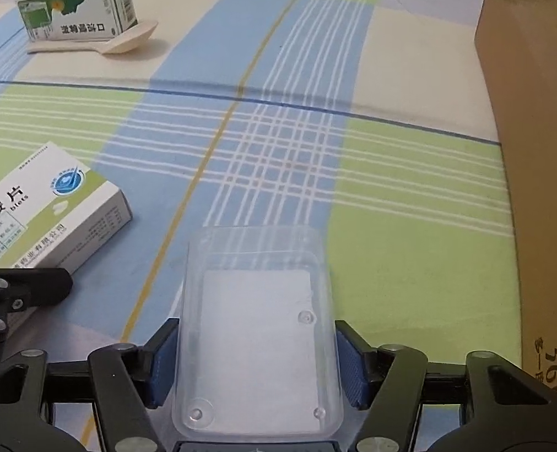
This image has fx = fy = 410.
Q1. camera to point [210, 93] distance pls
A1. 27.0 cm

Q2. Tell me how far it is between the counter at [274, 136] and point [68, 421].
A2. 19.1 cm

Q3. Tell me how far into the scene the counter at [274, 136] sits, measured from the camera.
A3. 24.6 cm

Q4. Camera-to-point [202, 290] range?
A4. 14.0 cm

Q5. Tell me the depth offset from point [68, 421] to point [470, 315].
A5. 3.5 cm

Q6. Tell me the distance from the viewpoint to point [532, 227].
A6. 17.8 cm

Q7. How far does the camera sit from point [529, 341]?
A7. 15.7 cm

Q8. How far is point [532, 227] away from point [202, 290]?
A8. 15.9 cm

